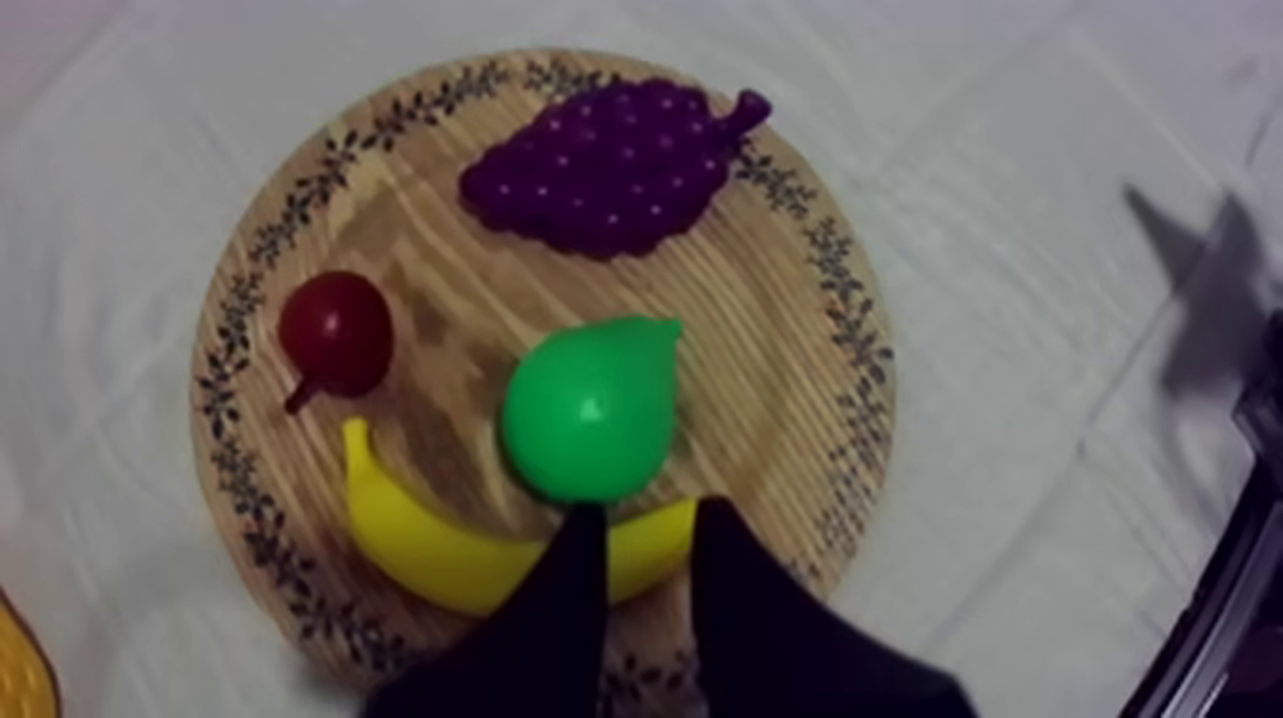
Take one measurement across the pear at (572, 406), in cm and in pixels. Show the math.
Actual span ≈ 6.5 cm
Edges: (505, 403), (675, 413)
Span in the image = √((675 - 505)² + (413 - 403)²) = 170 px
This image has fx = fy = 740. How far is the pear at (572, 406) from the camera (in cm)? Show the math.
Depth = focal length × actual span / span in the image = 740 × 6.5 / 170 = 28.3 cm
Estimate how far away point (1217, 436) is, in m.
0.35
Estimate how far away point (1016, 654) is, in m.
0.32
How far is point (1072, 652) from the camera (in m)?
0.32
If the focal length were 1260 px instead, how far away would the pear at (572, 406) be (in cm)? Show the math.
Depth = focal length × actual span / span in the image = 1260 × 6.5 / 170 = 48.2 cm
